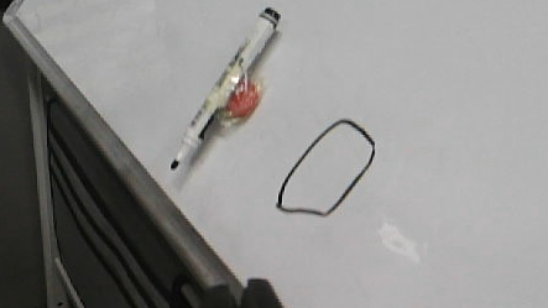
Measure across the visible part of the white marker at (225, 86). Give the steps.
Actual size ≈ 13.5 cm
Opposite edges: (172, 169), (275, 11)
Apparent size = √((275 - 172)² + (169 - 11)²) = 189 px
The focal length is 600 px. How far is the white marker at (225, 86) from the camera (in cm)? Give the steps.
Depth = focal length · actual size / apparent size = 600 · 13.5 / 189 = 42.9 cm
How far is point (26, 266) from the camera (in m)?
1.270
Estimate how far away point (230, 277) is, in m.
0.396
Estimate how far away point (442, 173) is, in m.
0.327
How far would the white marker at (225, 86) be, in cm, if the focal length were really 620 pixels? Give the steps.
Depth = focal length · actual size / apparent size = 620 · 13.5 / 189 = 44.3 cm
